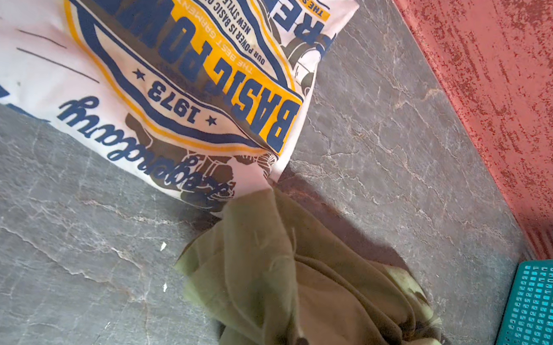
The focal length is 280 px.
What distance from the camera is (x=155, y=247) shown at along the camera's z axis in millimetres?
212

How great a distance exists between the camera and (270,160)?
8.53 inches

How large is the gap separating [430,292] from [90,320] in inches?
15.98

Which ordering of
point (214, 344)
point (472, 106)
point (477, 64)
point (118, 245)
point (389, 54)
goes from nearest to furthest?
point (118, 245), point (214, 344), point (389, 54), point (477, 64), point (472, 106)

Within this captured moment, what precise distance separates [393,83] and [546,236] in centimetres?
52.9

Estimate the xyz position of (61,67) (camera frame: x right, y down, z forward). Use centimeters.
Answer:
(-11.2, -5.1, 15.8)

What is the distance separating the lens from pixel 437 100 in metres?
0.41

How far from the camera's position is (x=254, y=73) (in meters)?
0.23

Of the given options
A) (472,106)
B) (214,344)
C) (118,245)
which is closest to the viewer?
(118,245)

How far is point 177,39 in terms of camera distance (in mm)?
201

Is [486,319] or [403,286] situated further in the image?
[486,319]

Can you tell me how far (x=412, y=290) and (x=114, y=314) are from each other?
0.31m

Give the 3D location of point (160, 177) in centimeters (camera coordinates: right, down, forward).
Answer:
(-7.3, 0.4, 18.5)

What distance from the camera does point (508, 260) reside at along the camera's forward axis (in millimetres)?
524

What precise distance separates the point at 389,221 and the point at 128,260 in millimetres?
287

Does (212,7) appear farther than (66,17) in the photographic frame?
Yes

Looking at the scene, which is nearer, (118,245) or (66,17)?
(66,17)

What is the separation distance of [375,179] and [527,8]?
0.24 m

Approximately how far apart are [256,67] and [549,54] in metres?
0.36

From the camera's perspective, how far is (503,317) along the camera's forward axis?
0.50m

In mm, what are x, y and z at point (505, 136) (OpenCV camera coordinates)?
(374, -54, 451)

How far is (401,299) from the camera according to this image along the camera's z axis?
11.24 inches

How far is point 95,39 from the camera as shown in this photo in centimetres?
17.5
